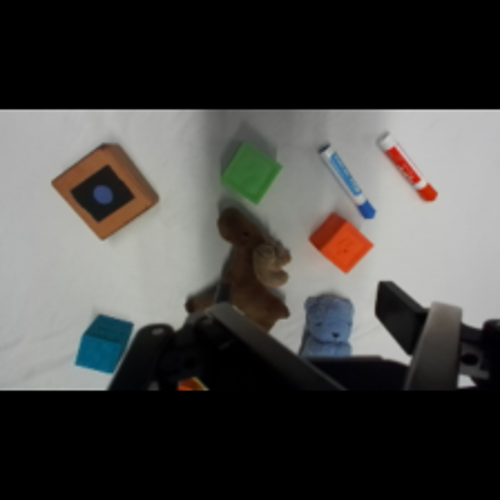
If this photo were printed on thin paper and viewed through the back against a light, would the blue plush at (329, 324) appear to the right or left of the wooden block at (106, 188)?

Left.

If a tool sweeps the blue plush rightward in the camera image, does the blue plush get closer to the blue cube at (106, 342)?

No.

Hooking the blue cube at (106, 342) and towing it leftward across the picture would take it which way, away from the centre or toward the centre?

Away from the centre.

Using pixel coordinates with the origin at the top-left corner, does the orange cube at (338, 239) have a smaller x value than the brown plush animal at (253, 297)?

No.

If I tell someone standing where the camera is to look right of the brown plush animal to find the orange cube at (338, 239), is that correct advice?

Yes.

